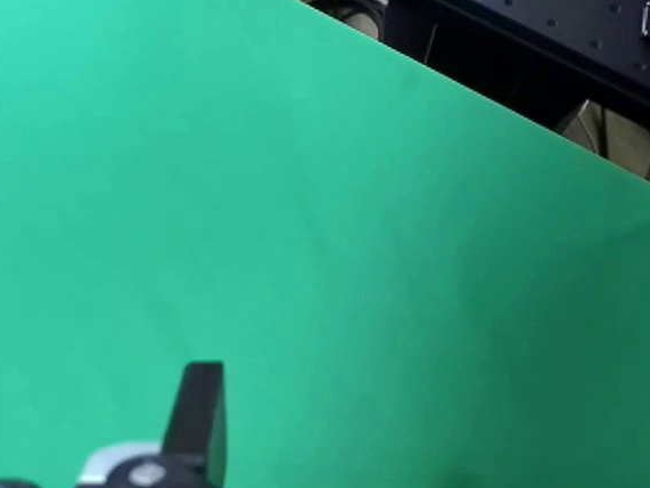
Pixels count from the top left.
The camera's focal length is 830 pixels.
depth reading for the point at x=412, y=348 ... 47.2 cm
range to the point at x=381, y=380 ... 46.5 cm
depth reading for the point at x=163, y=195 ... 49.9 cm
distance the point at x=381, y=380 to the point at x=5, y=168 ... 25.8 cm
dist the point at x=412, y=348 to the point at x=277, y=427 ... 8.8 cm
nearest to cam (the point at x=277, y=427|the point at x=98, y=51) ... The point at x=277, y=427
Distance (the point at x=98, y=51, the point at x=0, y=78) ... 6.3 cm
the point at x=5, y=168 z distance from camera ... 50.1 cm
